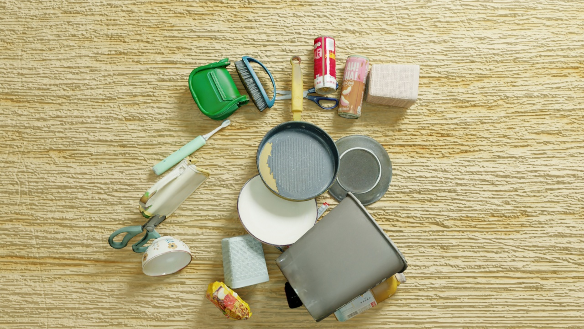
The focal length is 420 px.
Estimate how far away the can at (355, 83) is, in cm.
102.4
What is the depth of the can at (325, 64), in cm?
102.0
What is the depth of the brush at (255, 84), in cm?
102.5
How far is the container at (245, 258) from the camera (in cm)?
97.8
